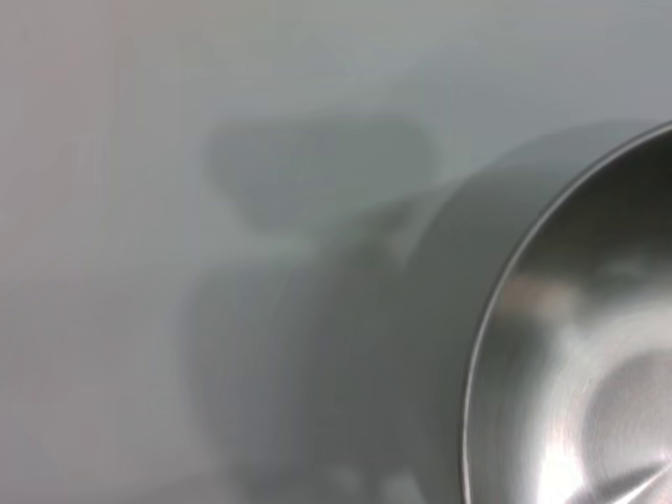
Compute the norm of the vector from the point at [253, 245] to the point at [307, 58].
(A) 2.4 centimetres
(B) 4.6 centimetres
(C) 1.3 centimetres
(D) 8.6 centimetres
(D) 8.6 centimetres
Report the depth value at the point at [95, 198].
(A) 15.1 centimetres
(B) 26.8 centimetres
(C) 8.5 centimetres
(B) 26.8 centimetres
depth of the point at [222, 200]
(A) 18.8 centimetres
(B) 38.1 centimetres
(C) 54.3 centimetres
(D) 26.8 centimetres
(D) 26.8 centimetres
Distance from camera to the point at [253, 245]: does it exceed 34 centimetres?
(A) No
(B) Yes
(A) No
What's the distance to the point at [82, 121] from the camera position?
(A) 11.1 centimetres
(B) 17.4 centimetres
(C) 43.3 centimetres
(D) 27.5 centimetres
(D) 27.5 centimetres
